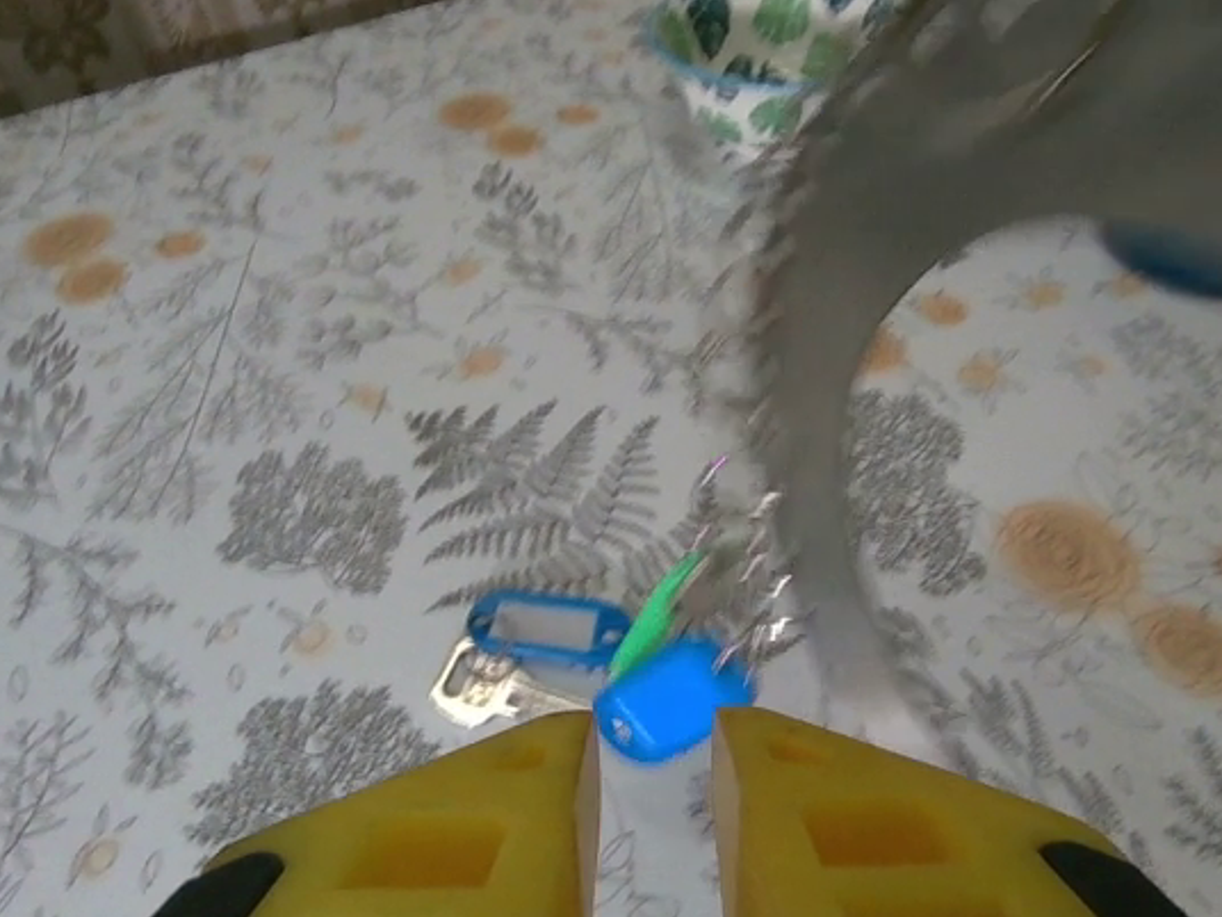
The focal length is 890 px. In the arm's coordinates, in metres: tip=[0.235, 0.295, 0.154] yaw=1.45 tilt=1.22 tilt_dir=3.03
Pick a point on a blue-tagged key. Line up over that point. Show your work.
Blue-tagged key: at (530, 626)
Where the gripper would land: below the picture
Error right in the picture ≈ -0.038 m
Error up in the picture ≈ 0.099 m
Picture right, in the arm's axes = (cos(yaw), sin(yaw)) = (cos(1.45), sin(1.45)) = (0.121, 0.993)
Picture up, in the arm's axes = (-sin(yaw), cos(yaw)) = (-0.993, 0.121)
Move = error right × picture right + error up × picture up = -0.038 × (0.121, 0.993) + 0.099 × (-0.993, 0.121) = (-0.103, -0.026) m
Target = tip + move = (0.235, 0.295) + (-0.103, -0.026) = (0.132, 0.269) m
Length of the move = √((-0.103)² + (-0.026)²) = 0.106 m
Lined up already (within 0.02 m)? 0.106 ≥ 0.02, so no
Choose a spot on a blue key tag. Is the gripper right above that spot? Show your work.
Blue key tag: at (655, 712)
Where the gripper would land: below the picture
Error right in the picture ≈ -0.001 m
Error up in the picture ≈ 0.049 m
Picture right, in the arm's axes = (cos(yaw), sin(yaw)) = (cos(1.45), sin(1.45)) = (0.121, 0.993)
Picture up, in the arm's axes = (-sin(yaw), cos(yaw)) = (-0.993, 0.121)
Move = error right × picture right + error up × picture up = -0.001 × (0.121, 0.993) + 0.049 × (-0.993, 0.121) = (-0.049, 0.005) m
Target = tip + move = (0.235, 0.295) + (-0.049, 0.005) = (0.186, 0.300) m
Length of the move = √((-0.049)² + 0.005²) = 0.049 m
Lined up (within 0.02 m)? 0.049 ≥ 0.02, so no
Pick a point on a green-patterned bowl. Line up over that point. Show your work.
Green-patterned bowl: at (758, 44)
Where the gripper would land: below the picture
Error right in the picture ≈ 0.059 m
Error up in the picture ≈ 0.415 m
Picture right, in the arm's axes = (cos(yaw), sin(yaw)) = (cos(1.45), sin(1.45)) = (0.121, 0.993)
Picture up, in the arm's axes = (-sin(yaw), cos(yaw)) = (-0.993, 0.121)
Move = error right × picture right + error up × picture up = 0.059 × (0.121, 0.993) + 0.415 × (-0.993, 0.121) = (-0.405, 0.109) m
Target = tip + move = (0.235, 0.295) + (-0.405, 0.109) = (-0.170, 0.404) m
Length of the move = √((-0.405)² + 0.109²) = 0.419 m
Lined up already (within 0.02 m)? 0.419 ≥ 0.02, so no
